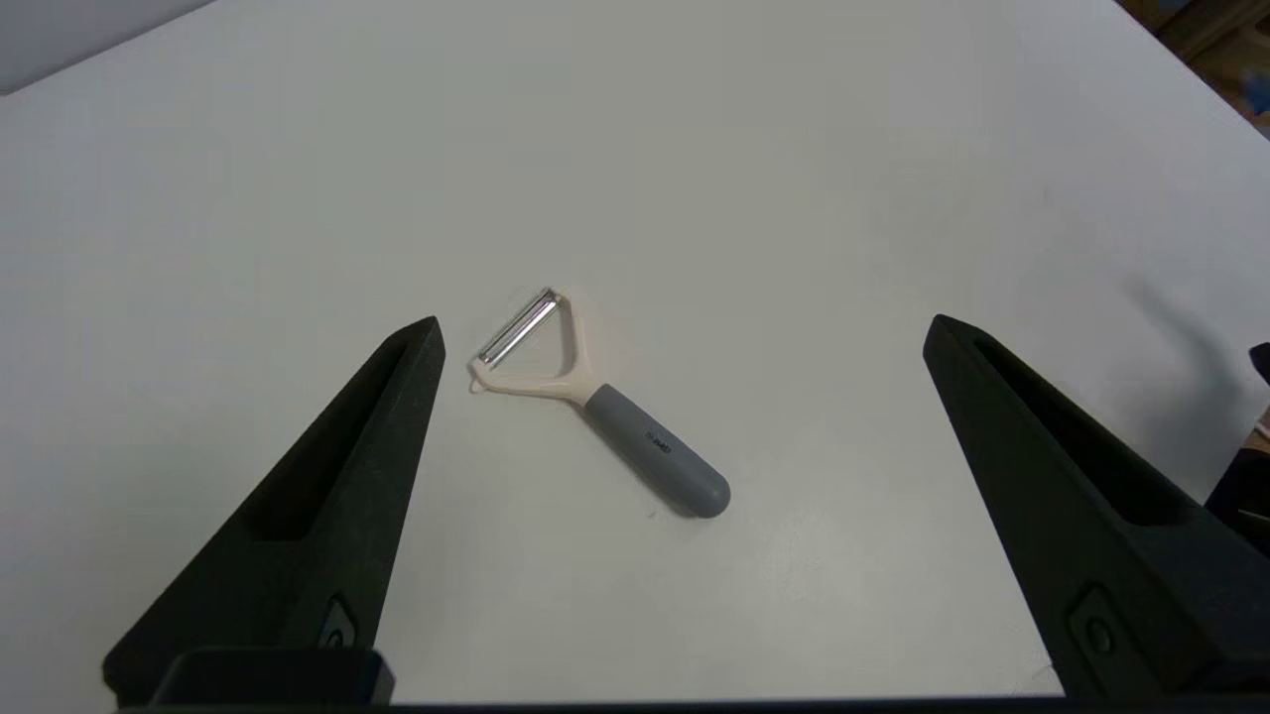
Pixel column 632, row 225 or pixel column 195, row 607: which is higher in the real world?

pixel column 195, row 607

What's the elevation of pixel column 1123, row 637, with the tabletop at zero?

~25.3 cm

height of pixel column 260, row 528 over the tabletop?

~23.9 cm

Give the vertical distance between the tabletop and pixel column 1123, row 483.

~25.0 cm

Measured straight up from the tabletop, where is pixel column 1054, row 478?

~24.7 cm

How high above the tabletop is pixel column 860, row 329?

~0.0 cm

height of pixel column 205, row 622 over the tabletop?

~24.8 cm

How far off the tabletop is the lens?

~32.2 cm

